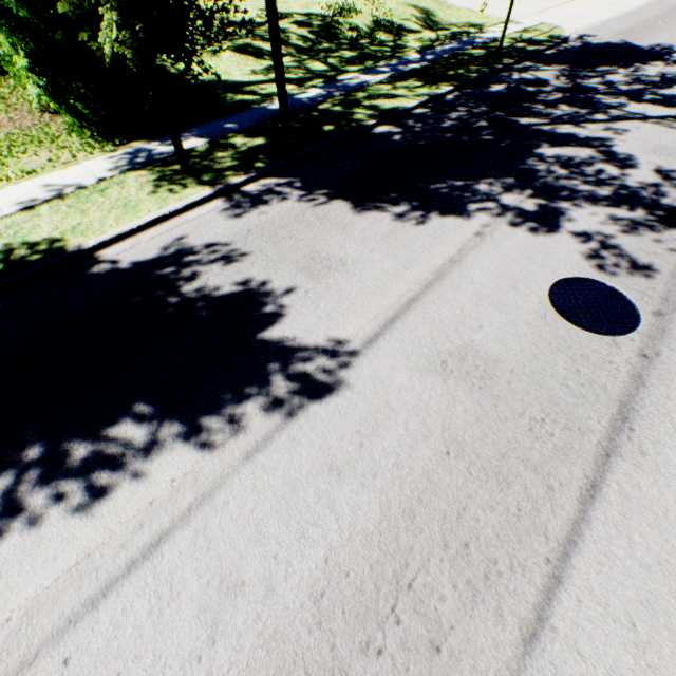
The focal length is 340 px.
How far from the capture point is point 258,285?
507 centimetres

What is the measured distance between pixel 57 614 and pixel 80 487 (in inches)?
39.4

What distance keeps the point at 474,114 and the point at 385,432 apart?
952cm

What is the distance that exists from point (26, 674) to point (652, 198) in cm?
1040

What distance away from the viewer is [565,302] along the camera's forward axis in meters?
4.72

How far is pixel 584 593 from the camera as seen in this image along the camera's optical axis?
275 centimetres

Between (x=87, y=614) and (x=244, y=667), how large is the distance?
1354 millimetres

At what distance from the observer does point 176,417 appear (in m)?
3.76

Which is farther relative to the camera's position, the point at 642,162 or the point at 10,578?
the point at 642,162

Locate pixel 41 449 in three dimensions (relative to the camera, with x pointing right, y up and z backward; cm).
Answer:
(-312, -117, -356)

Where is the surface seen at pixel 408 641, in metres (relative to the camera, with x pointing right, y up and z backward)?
(0.54, -2.32, -2.58)

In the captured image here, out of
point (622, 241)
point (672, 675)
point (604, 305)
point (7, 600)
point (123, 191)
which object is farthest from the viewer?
point (123, 191)

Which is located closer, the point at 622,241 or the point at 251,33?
the point at 622,241

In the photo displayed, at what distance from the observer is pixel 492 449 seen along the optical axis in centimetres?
348

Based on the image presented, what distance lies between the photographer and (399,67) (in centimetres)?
1170

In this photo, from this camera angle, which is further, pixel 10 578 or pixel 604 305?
pixel 604 305

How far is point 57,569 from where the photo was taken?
290 cm

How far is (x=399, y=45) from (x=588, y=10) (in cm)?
1216

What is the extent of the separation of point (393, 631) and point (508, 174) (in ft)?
25.7

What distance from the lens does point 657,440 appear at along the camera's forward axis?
349 centimetres

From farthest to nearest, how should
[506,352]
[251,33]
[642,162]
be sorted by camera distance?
1. [642,162]
2. [251,33]
3. [506,352]

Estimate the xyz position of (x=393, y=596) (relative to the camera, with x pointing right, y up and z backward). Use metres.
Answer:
(0.45, -2.10, -2.75)

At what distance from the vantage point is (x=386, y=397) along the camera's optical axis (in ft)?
12.7
